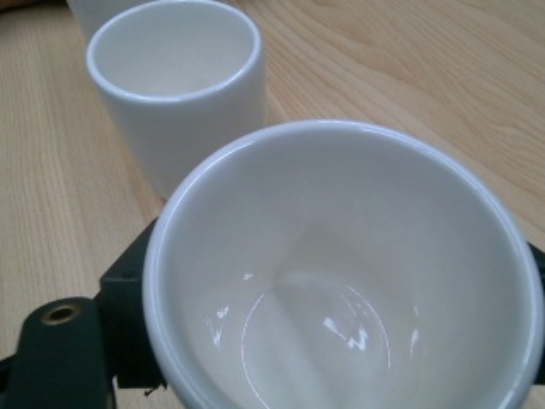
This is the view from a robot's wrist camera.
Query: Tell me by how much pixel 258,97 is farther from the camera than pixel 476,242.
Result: 0.063 metres.
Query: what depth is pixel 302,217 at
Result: 0.094 metres.
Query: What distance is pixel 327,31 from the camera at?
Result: 0.253 metres.
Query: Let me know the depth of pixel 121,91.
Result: 0.117 metres.
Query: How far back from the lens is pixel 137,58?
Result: 0.149 metres.
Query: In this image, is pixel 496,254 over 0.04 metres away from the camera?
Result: Yes.
